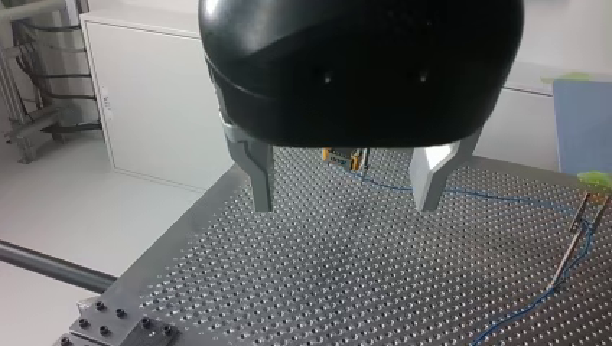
Q: Report the depth value at the spot at pixel x=533, y=274. [cm] No need to be exact. Don't use digits.
A: sixty-eight centimetres
Q: So how far away from us is the spot at pixel x=72, y=205 in this picture? [cm] No need to be exact. Don't use digits.
A: one hundred eighty-seven centimetres
Q: i need the depth for the spot at pixel x=490, y=173
[cm] No need to be exact. Don't use digits.
A: ninety-four centimetres
Q: What's the z-distance of the spot at pixel x=169, y=189 from the camera? [cm] No need to be exact. Don't use digits.
A: two hundred one centimetres
Q: Report the depth value at the spot at pixel x=59, y=208. [cm] No need to be exact. Don't use digits.
A: one hundred eighty-four centimetres
